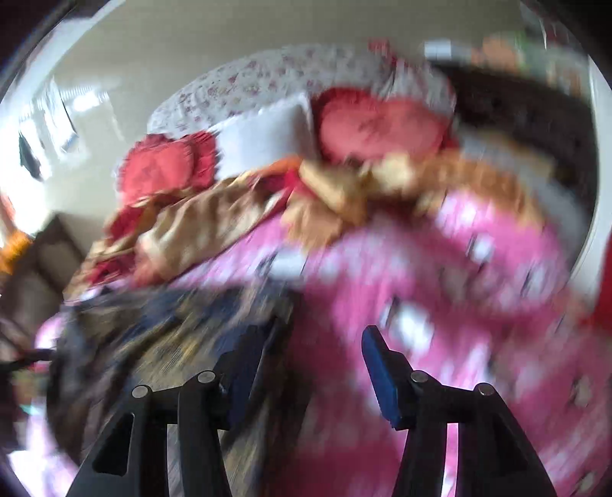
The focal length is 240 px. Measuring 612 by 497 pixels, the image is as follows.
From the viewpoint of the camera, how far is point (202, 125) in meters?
0.595

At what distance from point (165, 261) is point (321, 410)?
9.16 inches

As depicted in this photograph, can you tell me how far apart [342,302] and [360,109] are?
638 millimetres

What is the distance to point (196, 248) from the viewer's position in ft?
0.861

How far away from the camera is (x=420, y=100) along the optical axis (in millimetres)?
575

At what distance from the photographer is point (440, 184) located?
27.8 cm

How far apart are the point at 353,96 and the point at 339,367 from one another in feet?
2.430

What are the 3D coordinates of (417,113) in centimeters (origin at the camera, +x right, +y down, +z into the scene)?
(31.2, -44.9, 50.9)

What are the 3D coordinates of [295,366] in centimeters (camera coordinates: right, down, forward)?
(-0.9, 7.1, 16.6)

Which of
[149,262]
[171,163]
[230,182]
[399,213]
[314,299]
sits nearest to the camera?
[314,299]

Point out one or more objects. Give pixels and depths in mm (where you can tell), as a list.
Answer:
- garment (153, 337)
- pink blanket (440, 275): 226 mm

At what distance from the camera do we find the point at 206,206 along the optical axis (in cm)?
28.4

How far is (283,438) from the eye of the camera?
12.9 centimetres

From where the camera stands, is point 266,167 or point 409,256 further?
point 266,167

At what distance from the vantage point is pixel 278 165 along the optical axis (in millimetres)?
325

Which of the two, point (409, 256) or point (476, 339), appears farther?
point (409, 256)

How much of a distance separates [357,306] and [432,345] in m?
0.068

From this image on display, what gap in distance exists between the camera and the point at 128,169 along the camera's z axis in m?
0.591
